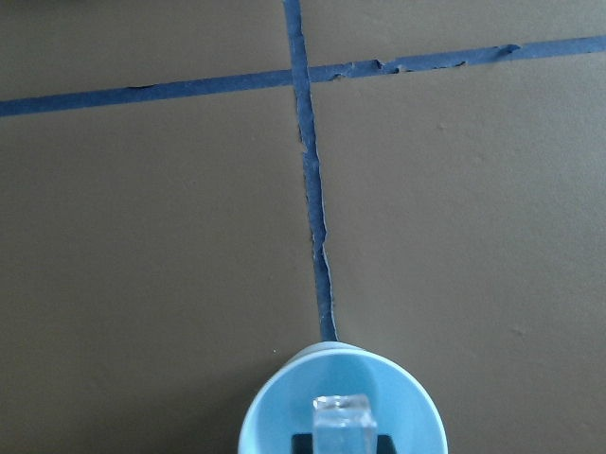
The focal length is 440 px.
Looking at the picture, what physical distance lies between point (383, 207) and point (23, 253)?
8.33 inches

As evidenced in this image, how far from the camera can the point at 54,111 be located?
262 mm

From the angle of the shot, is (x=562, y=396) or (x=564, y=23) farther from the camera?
(x=564, y=23)

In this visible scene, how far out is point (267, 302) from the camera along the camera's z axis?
250 millimetres

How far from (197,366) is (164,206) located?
9.4 cm

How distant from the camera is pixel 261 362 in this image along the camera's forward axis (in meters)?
0.247

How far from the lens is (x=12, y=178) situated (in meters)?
0.259

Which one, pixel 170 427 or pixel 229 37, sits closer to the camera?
pixel 170 427

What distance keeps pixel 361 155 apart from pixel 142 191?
130 millimetres

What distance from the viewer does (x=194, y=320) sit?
250 millimetres

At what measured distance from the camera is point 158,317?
0.820 ft

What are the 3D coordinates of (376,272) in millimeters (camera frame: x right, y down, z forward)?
(41, 27, 251)

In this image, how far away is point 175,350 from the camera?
24.8cm

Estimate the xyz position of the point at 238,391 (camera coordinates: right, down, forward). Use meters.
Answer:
(-0.037, 0.093, 0.245)

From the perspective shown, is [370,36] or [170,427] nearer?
[170,427]

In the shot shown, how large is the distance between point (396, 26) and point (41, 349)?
28.2 cm

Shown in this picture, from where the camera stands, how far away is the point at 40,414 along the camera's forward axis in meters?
0.244

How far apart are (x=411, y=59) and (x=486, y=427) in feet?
0.711

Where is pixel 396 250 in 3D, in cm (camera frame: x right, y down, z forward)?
(5.3, 1.4, 25.3)

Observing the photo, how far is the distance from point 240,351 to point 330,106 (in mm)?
152

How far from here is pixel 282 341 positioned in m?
0.248
